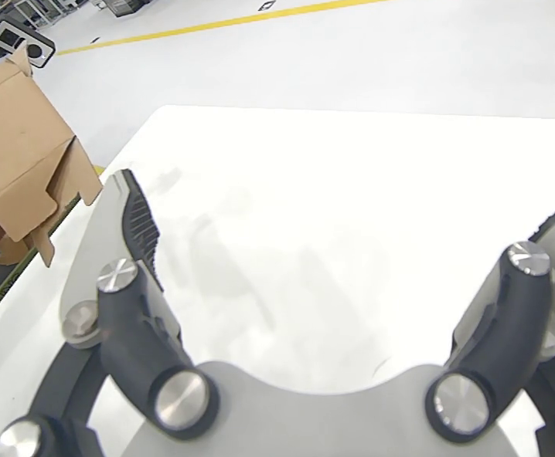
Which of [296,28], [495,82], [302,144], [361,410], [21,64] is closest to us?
[361,410]

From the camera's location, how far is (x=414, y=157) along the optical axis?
0.422 m

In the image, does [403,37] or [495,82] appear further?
[403,37]

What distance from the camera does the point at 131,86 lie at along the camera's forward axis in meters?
2.258

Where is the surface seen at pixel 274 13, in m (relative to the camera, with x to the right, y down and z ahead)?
(-0.048, -1.335, 2.126)

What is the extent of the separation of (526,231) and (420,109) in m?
1.060

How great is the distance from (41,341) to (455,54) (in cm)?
150.0

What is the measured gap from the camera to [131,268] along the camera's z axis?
9.2 cm

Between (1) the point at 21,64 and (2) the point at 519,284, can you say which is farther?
(1) the point at 21,64

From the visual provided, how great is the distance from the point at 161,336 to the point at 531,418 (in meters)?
0.297

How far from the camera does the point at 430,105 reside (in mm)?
1225

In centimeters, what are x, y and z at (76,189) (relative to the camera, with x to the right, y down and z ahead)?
(-15.5, -3.2, 30.9)

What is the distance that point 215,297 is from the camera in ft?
1.579

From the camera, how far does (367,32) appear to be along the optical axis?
162.1 centimetres

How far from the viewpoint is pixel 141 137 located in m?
0.784

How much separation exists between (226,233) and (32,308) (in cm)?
34.5

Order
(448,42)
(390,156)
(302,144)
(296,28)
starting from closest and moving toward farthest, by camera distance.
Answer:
(390,156) → (302,144) → (448,42) → (296,28)

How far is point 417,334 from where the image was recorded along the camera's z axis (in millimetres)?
336

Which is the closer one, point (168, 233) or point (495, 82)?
point (168, 233)

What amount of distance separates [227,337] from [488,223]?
0.988 ft

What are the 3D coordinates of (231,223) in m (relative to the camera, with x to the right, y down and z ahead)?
(-0.063, -0.010, 0.531)

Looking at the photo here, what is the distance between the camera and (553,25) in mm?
1113

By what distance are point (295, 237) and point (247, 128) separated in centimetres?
25.3
